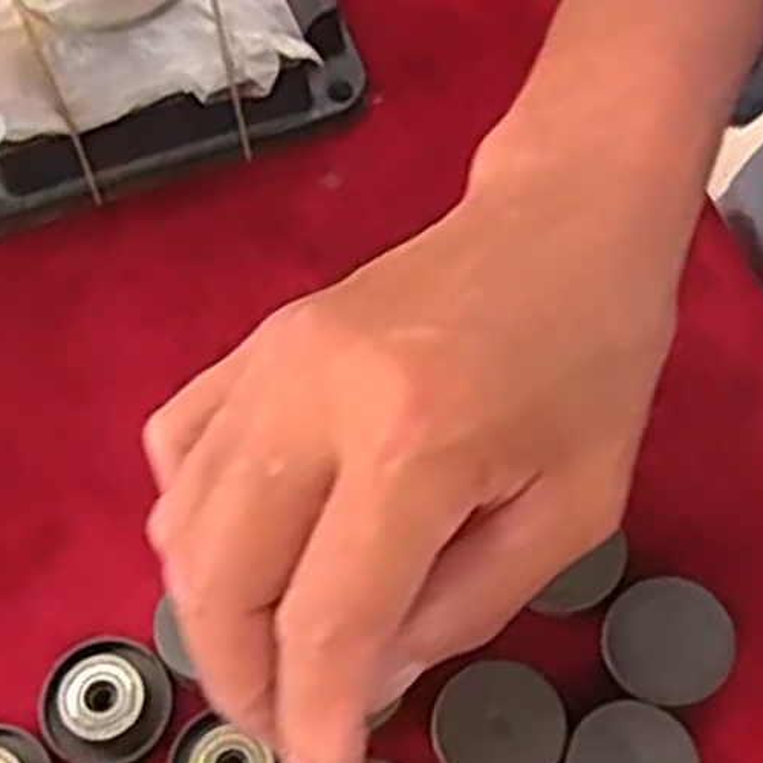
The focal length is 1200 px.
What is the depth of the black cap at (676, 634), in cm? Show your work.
Endpoints: (600, 641), (736, 641)
Physical span ≈ 3.5 cm
Span in the image = 736 - 600 = 136 px
Distance = focal length · physical span / span in the image = 1200 · 3.5 / 136 = 30.9 cm
